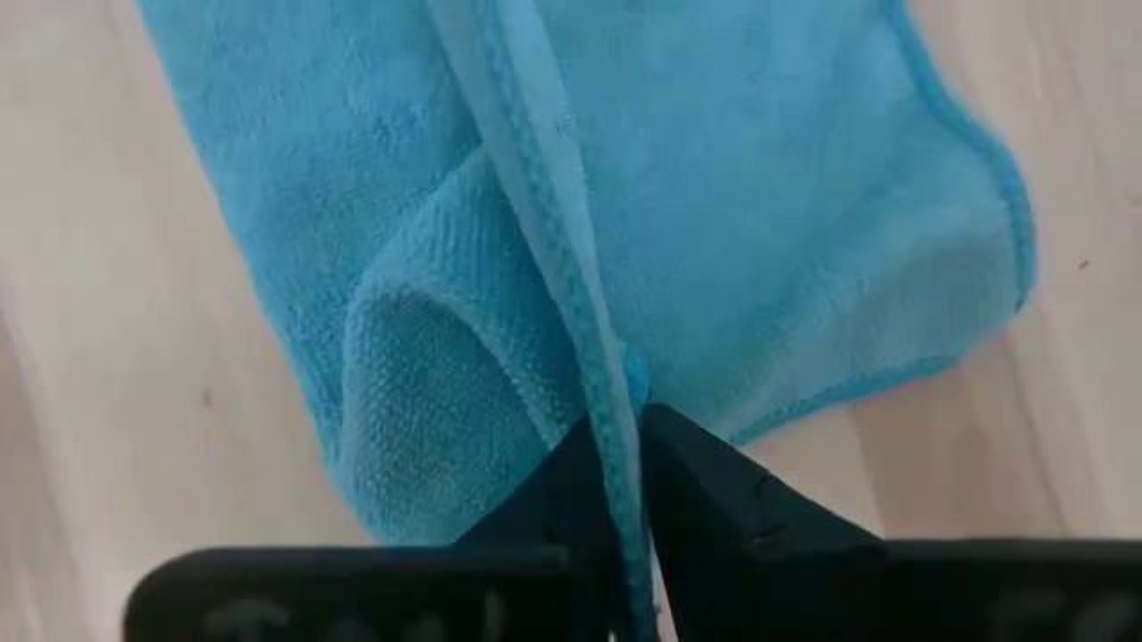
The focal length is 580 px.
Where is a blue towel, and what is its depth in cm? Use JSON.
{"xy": [573, 198], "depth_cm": 10.8}
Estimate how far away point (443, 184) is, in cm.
11.5
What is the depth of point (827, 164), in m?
0.12
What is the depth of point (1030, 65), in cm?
11.6
